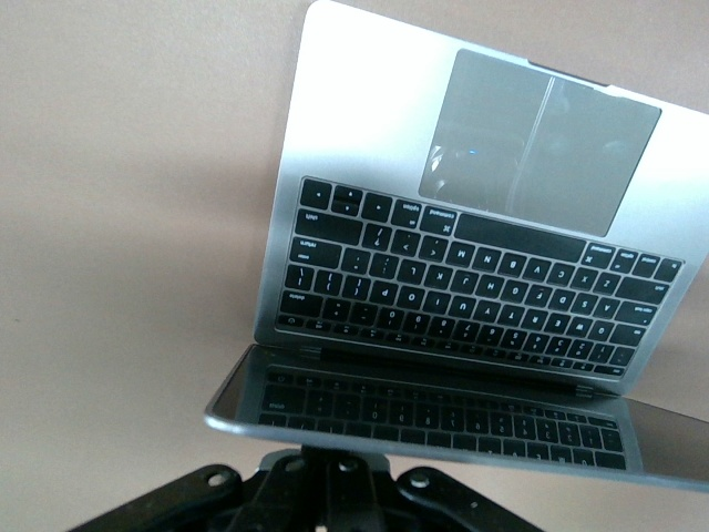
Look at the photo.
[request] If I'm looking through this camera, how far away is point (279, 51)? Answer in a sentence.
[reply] That's 23.2cm.
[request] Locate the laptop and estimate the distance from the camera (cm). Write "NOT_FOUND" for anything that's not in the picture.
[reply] (465, 256), 28.2cm
